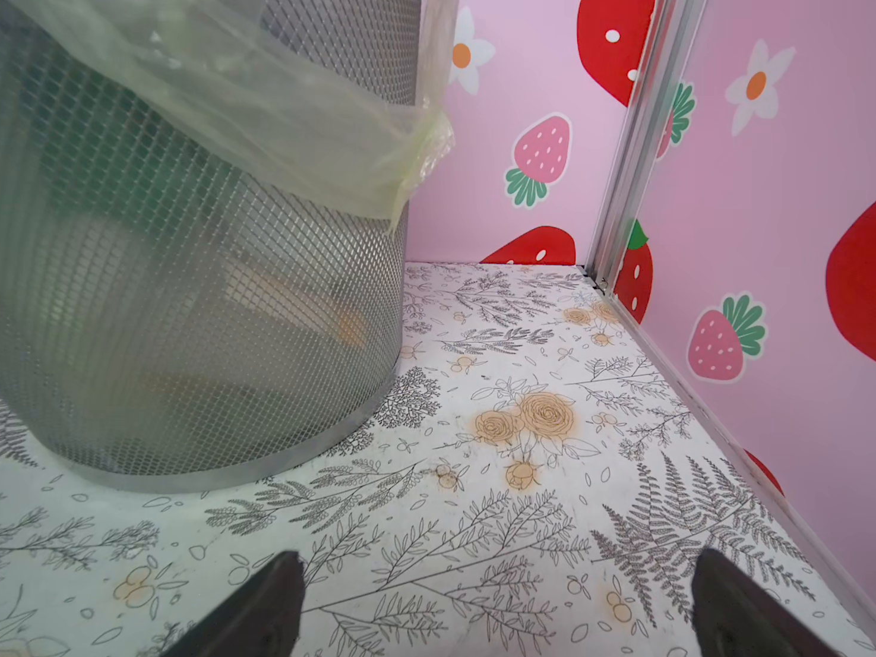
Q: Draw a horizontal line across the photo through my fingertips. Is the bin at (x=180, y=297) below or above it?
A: In the photo, the bin at (x=180, y=297) is above the fingertips.
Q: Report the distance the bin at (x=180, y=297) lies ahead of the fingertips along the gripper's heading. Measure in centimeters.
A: It's 8 centimeters.
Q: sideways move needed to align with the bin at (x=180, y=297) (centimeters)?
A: For the bin at (x=180, y=297): 12 centimeters to the left.
